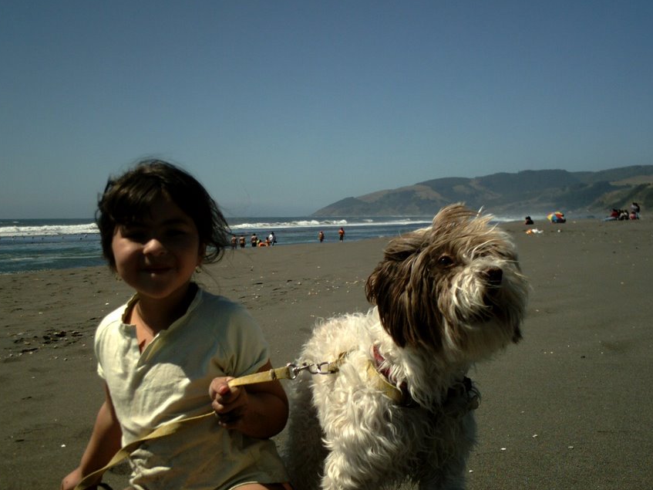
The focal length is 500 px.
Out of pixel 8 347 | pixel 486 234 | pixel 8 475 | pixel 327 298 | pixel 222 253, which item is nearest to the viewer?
pixel 486 234

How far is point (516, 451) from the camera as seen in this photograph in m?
3.18

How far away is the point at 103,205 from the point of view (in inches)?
91.5

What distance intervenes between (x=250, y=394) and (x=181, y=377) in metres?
0.31

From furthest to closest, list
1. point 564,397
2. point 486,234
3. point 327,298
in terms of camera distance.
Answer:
point 327,298 → point 564,397 → point 486,234

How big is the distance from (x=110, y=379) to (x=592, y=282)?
765cm

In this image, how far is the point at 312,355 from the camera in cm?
299

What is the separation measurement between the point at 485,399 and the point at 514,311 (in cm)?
212

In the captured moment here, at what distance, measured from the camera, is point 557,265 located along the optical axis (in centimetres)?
1022

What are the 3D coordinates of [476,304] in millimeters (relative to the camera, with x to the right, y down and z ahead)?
(608, 241, 2053)

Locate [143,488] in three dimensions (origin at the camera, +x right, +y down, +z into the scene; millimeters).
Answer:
(-787, 1048, 2181)

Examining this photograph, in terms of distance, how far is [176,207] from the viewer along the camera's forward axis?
2216 mm

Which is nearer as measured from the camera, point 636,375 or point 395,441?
point 395,441

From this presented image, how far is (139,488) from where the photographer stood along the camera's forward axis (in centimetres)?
218

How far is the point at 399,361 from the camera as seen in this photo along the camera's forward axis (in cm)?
230

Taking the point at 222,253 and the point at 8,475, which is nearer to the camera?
the point at 222,253

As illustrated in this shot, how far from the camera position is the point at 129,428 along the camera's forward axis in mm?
2262

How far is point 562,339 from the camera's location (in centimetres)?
529

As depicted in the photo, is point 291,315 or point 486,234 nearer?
point 486,234

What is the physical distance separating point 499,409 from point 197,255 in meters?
2.66

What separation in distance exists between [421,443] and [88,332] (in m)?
6.06

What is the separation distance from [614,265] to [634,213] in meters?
27.5

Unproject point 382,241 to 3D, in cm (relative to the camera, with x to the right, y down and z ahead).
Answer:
(240, -14, 2173)
